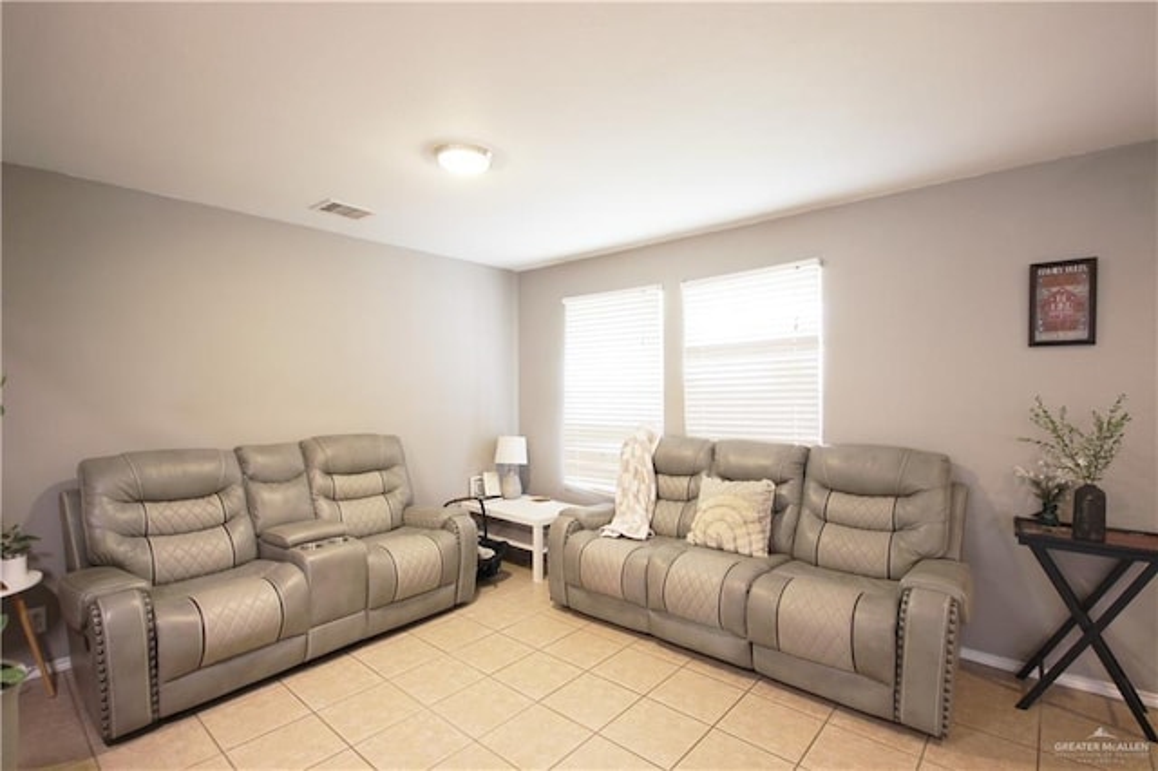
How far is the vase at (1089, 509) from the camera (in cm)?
235.0
